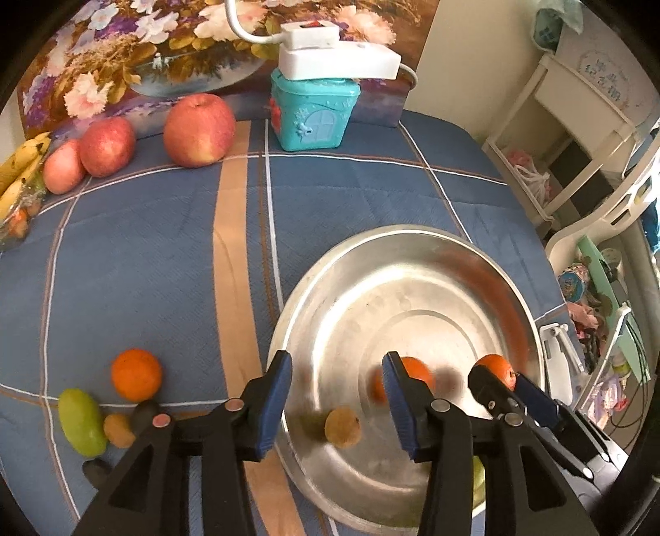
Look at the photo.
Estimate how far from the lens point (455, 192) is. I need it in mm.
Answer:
Approx. 275 mm.
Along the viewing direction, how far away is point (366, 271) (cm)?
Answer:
Approx. 18.6 cm.
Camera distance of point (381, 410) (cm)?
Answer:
Approx. 16.1 cm.
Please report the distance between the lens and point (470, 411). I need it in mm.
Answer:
Approx. 172 mm.
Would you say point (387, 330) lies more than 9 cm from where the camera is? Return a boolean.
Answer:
True
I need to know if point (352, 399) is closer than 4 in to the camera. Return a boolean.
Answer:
False
